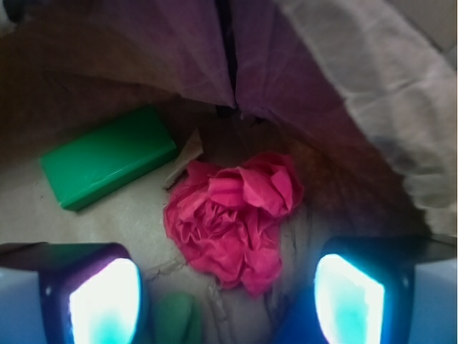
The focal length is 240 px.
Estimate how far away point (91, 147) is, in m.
0.117
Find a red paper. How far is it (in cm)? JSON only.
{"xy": [227, 243], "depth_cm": 9.8}
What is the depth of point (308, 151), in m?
0.126
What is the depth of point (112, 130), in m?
0.122
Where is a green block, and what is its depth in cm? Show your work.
Location: (91, 166)
Opposite edges: (51, 187), (166, 129)
Size in the image = sqrt((166 - 51)^2 + (187 - 129)^2) = 129 px
Actual size: about 6.2 cm
Depth = focal length * actual size / size in the image = 240 * 6.2 / 129 = 11.5 cm
